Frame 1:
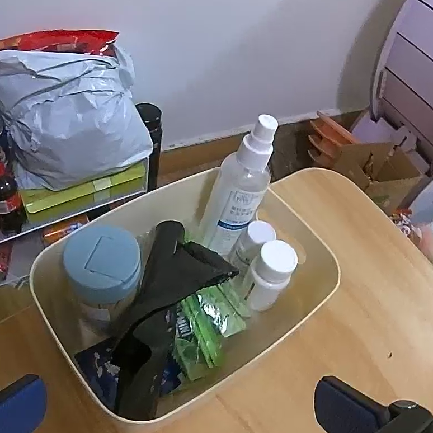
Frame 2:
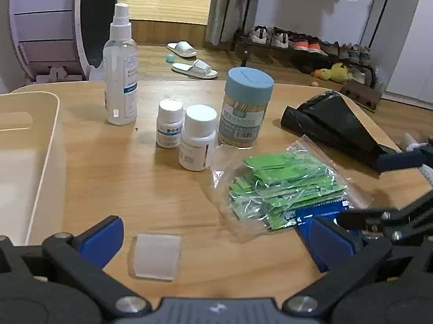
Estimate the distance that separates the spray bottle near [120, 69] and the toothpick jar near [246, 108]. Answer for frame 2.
The distance is about 0.138 metres.
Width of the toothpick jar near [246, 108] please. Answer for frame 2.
My estimate is 0.046 metres.
